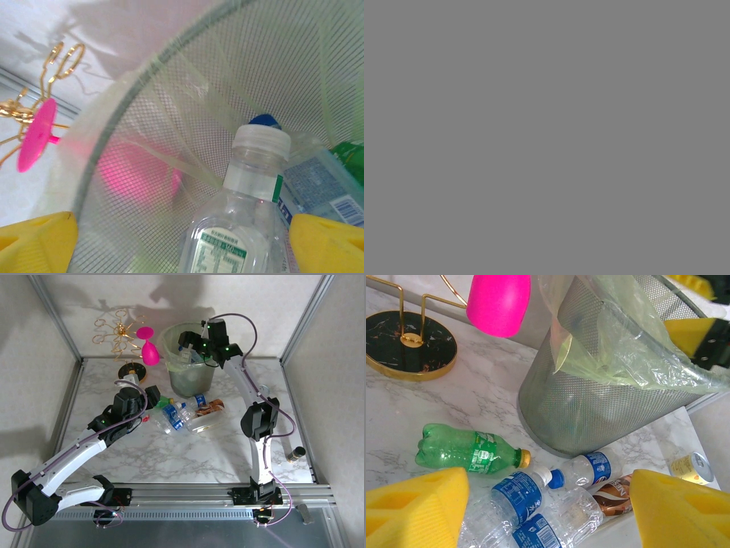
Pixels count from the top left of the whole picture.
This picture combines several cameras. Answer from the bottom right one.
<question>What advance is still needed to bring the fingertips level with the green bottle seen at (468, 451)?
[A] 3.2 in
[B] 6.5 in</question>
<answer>[B]</answer>
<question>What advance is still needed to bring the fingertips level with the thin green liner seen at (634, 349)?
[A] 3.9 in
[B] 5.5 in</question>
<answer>[B]</answer>
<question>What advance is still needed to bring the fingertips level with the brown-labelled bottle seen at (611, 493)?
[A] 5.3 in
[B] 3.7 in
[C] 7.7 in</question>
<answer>[C]</answer>
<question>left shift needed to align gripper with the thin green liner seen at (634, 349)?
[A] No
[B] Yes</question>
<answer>[A]</answer>
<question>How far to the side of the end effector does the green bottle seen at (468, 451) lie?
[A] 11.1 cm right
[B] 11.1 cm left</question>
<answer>[B]</answer>
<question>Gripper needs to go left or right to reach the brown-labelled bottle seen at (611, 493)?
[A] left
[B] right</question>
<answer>[B]</answer>
